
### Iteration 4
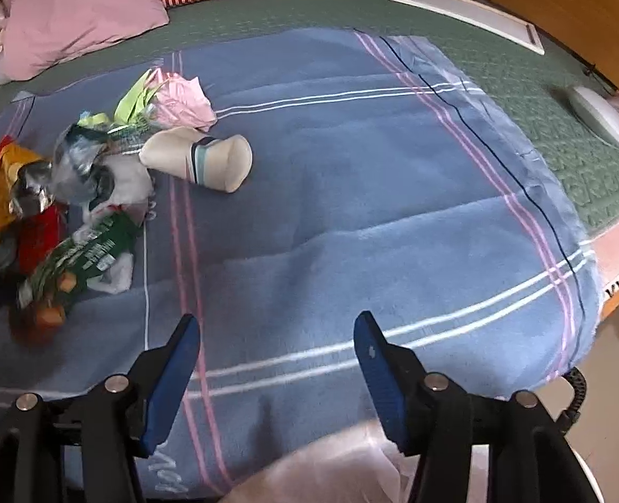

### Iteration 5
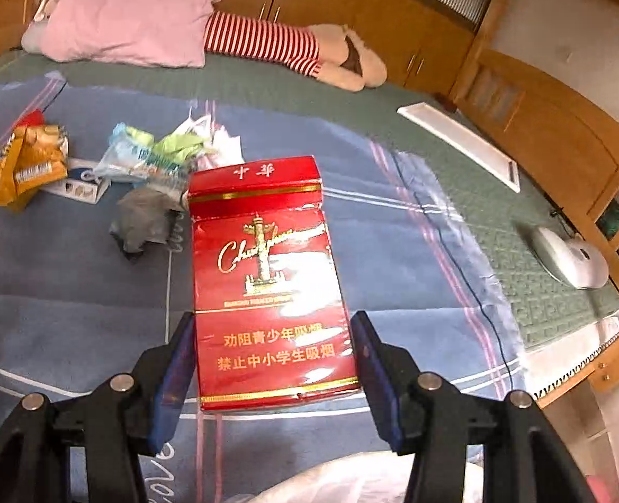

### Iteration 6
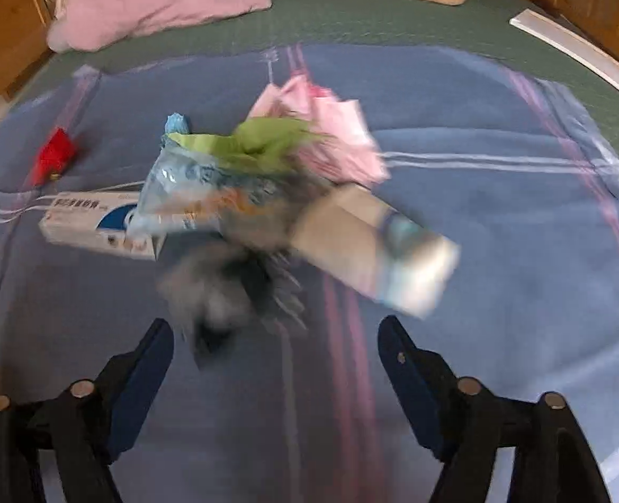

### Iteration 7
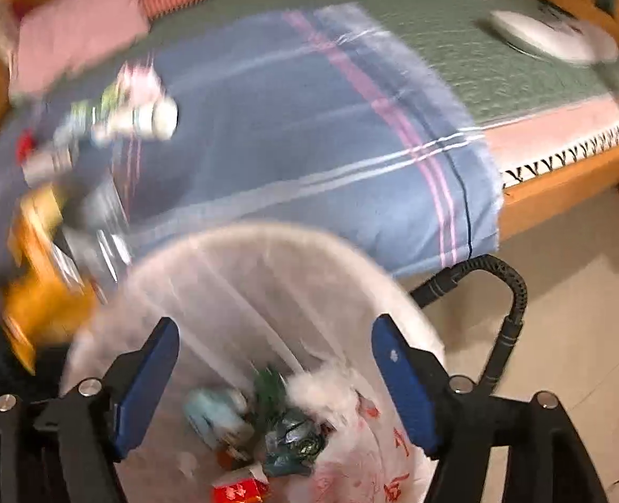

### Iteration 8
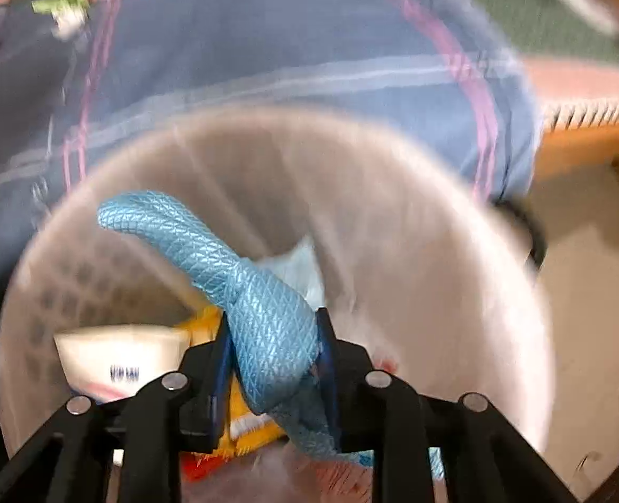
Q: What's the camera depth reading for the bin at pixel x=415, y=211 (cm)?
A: 14.5 cm
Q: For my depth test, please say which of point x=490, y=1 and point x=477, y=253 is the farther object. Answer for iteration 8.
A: Point x=490, y=1
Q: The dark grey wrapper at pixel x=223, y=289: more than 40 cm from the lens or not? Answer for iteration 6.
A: No
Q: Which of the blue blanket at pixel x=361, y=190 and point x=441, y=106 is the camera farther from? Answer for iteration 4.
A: Point x=441, y=106
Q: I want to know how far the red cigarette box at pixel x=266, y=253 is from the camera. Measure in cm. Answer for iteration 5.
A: 12.3 cm
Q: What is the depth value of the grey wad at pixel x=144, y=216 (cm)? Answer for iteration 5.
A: 28.4 cm
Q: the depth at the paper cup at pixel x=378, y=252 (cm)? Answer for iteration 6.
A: 17.7 cm
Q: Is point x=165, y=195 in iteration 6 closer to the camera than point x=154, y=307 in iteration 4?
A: Yes
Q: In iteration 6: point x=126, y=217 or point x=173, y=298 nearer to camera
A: Point x=173, y=298
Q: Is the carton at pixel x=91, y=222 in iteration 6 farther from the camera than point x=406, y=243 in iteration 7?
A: No
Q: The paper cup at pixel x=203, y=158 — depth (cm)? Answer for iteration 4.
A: 26.0 cm
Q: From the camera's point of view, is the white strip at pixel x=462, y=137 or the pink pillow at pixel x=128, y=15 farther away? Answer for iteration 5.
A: The white strip
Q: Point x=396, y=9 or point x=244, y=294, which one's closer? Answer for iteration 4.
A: Point x=244, y=294
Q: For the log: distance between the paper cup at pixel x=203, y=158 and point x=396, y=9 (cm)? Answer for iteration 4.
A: 78.7 cm
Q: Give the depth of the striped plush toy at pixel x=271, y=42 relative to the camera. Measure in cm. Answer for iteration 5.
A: 91.3 cm
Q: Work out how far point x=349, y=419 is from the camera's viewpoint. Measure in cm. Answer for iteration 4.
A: 19.6 cm
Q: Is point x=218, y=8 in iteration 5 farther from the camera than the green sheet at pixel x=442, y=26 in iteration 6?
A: Yes
